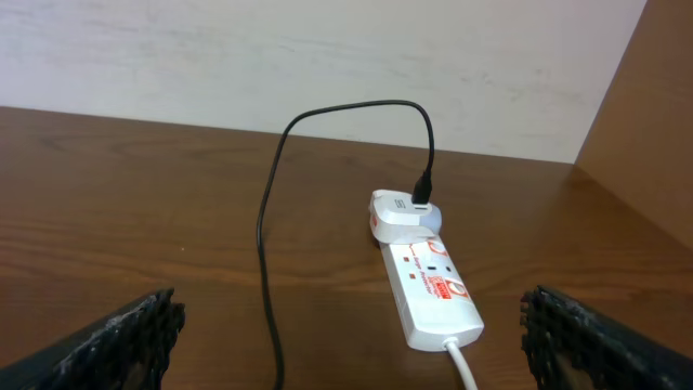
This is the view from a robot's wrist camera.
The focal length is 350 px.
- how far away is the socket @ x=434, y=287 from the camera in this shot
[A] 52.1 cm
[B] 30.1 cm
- B
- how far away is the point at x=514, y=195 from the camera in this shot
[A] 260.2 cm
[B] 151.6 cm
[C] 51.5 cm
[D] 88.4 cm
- C
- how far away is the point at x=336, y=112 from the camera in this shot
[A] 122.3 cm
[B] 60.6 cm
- B
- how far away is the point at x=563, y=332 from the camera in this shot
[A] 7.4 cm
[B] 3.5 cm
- A
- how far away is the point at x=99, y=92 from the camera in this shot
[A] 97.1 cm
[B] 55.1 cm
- B
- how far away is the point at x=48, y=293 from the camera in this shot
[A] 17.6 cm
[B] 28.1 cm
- B
